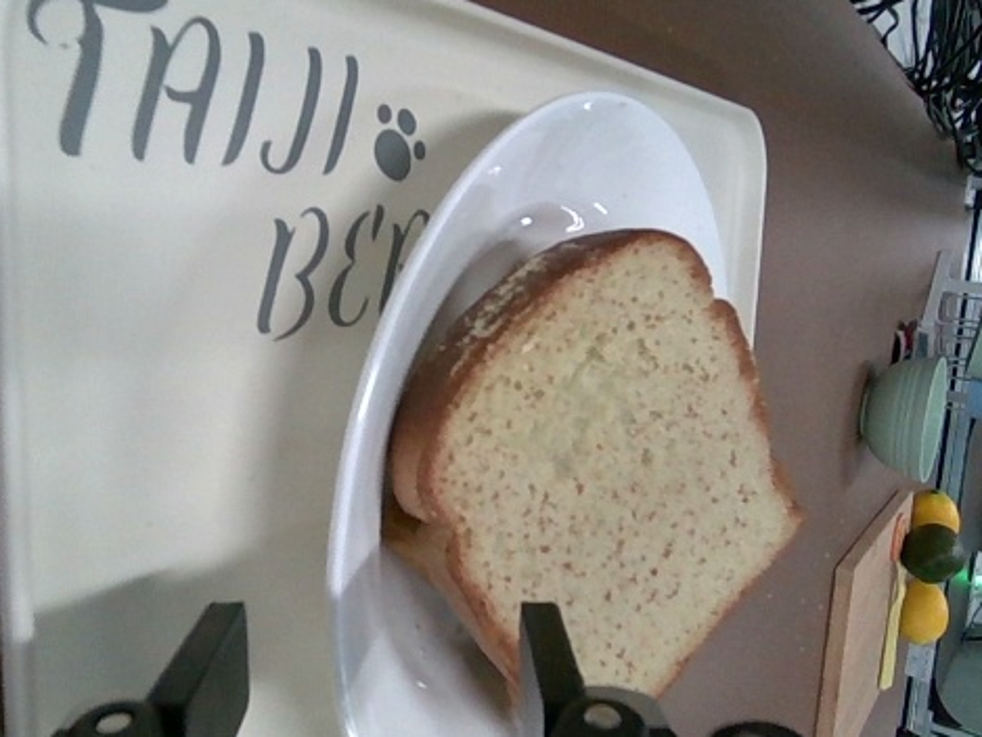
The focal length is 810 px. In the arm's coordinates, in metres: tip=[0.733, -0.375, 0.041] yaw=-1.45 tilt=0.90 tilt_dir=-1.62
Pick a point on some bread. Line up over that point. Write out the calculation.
Bread: pixel (583, 463)
Going straight down, the gripper lands at: (345, 624)
Offset right in the picture ≈ 0.063 m
Offset up in the picture ≈ 0.021 m
Picture right, in the arm's axes = (cos(yaw), sin(yaw)) = (cos(-1.45), sin(-1.45)) = (0.121, -0.993)
Picture up, in the arm's axes = (-sin(yaw), cos(yaw)) = (0.993, 0.121)
Move = offset right × picture right + offset up × picture up = 0.063 × (0.121, -0.993) + 0.021 × (0.993, 0.121) = (0.028, -0.060) m
New position = tip + move = (0.733, -0.375) + (0.028, -0.060) = (0.761, -0.435) m
Distance to move = √(0.028² + (-0.060)²) = 0.066 m
Lined up before moving (within 0.02 m)? 0.066 ≥ 0.02, so no
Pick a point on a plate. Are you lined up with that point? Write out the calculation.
Plate: pixel (591, 164)
Going straight down, the gripper lands at: (345, 624)
Offset right in the picture ≈ 0.121 m
Offset up in the picture ≈ 0.092 m
Picture right, in the arm's axes = (cos(yaw), sin(yaw)) = (cos(-1.45), sin(-1.45)) = (0.121, -0.993)
Picture up, in the arm's axes = (-sin(yaw), cos(yaw)) = (0.993, 0.121)
Move = offset right × picture right + offset up × picture up = 0.121 × (0.121, -0.993) + 0.092 × (0.993, 0.121) = (0.106, -0.109) m
New position = tip + move = (0.733, -0.375) + (0.106, -0.109) = (0.839, -0.484) m
Distance to move = √(0.106² + (-0.109)²) = 0.152 m
Lined up (within 0.02 m)? 0.152 ≥ 0.02, so no
